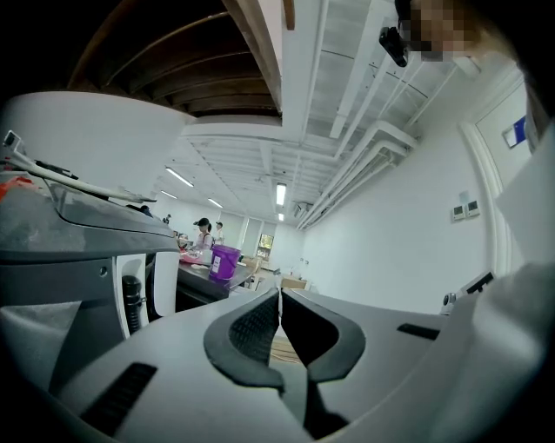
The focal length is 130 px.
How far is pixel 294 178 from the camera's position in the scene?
239.5 centimetres

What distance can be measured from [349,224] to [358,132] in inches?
58.56

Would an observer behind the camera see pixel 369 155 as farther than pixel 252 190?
No

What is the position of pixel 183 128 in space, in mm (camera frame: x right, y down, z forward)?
(-1398, -1403, 1481)

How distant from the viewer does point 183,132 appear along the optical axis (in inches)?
61.54

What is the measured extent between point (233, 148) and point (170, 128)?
1164 mm

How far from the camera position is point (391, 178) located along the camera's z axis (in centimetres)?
123.2

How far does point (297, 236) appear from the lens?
4.983m

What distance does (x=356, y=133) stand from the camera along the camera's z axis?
1.290 m

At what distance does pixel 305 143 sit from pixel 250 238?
154.53 inches

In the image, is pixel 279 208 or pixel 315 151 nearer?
pixel 315 151

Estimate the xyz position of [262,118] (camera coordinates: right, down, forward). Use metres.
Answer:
(-0.184, -1.261, 1.358)

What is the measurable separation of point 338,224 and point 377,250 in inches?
53.92

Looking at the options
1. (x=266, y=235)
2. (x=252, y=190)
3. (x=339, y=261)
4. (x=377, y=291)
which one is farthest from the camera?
(x=266, y=235)

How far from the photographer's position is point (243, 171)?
296.3 cm

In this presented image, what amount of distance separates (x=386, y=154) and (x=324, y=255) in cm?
242.8

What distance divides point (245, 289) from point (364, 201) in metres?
2.027

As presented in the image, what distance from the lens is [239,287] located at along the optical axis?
698mm

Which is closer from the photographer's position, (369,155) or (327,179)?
(369,155)

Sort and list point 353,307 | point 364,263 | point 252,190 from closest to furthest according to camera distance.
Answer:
point 353,307
point 364,263
point 252,190

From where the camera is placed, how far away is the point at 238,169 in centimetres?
298.8

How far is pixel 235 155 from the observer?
2.432 m

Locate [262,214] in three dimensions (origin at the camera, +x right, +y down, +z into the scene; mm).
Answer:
(-582, -250, 4967)
